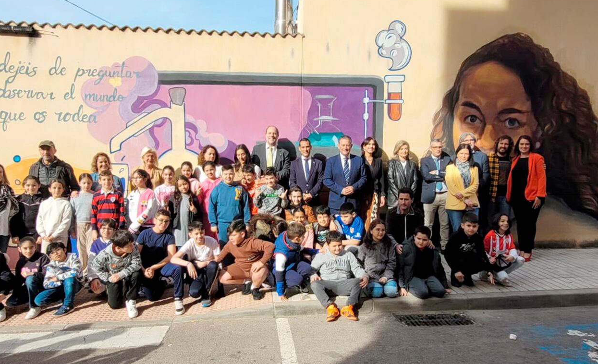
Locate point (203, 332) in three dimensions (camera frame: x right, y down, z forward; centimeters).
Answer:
(-100, 157, 444)

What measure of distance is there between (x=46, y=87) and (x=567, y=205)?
9.09m

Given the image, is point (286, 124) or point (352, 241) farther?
point (286, 124)

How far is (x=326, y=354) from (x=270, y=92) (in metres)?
4.50

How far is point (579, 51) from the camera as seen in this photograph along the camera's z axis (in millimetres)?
7836

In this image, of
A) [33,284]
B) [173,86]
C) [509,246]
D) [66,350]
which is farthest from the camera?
[173,86]

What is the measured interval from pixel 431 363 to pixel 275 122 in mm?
4543

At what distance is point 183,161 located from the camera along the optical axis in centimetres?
703

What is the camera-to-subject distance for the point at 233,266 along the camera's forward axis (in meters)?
5.30

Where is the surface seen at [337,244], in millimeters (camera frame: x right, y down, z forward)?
(447, 730, 5057)

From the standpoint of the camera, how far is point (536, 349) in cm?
403

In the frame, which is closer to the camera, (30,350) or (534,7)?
(30,350)

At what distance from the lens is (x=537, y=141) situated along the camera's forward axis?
7.73m

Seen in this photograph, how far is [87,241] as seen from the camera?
5.72 metres

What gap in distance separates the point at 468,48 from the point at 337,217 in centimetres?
409

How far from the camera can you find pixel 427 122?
753cm

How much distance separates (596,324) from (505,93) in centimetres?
428

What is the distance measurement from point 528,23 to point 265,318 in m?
6.79

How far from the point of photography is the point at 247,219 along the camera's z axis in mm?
5808

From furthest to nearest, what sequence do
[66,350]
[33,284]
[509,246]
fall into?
[509,246], [33,284], [66,350]

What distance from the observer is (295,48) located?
7156mm

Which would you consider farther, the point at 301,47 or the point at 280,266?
the point at 301,47

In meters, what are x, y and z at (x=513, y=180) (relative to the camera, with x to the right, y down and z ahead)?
(3.45, -0.03, 7.07)
